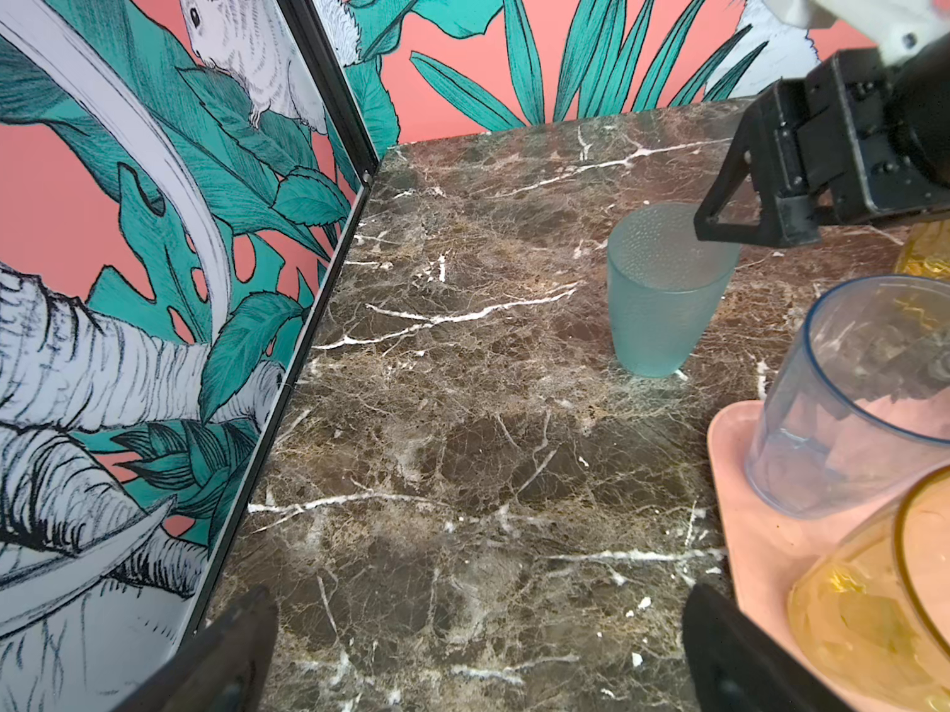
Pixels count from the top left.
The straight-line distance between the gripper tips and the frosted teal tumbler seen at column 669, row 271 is 23.7 cm.
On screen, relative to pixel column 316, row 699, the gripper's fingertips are higher.
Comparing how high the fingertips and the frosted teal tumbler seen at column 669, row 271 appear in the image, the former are lower.
